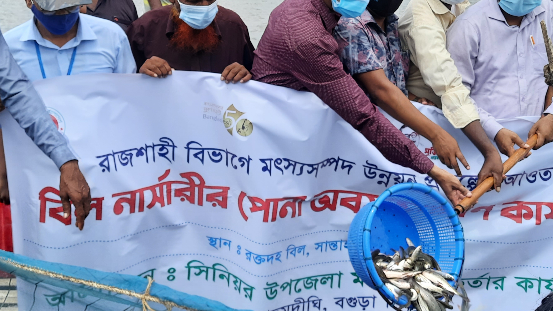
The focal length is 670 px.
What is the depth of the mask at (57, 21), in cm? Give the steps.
Edge pixels: (31, 10), (79, 13)
Physical size ≈ 13.8 cm
Size in the image = √((79 − 31)² + (13 − 10)²) = 48 px
Depth = focal length × physical size / size in the image = 670 × 13.8 / 48 = 192.6 cm
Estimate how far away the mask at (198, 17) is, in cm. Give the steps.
Edge pixels: (178, 15), (216, 15)
Physical size ≈ 11.7 cm
Size in the image = 216 − 178 = 38 px
Depth = focal length × physical size / size in the image = 670 × 11.7 / 38 = 206.3 cm
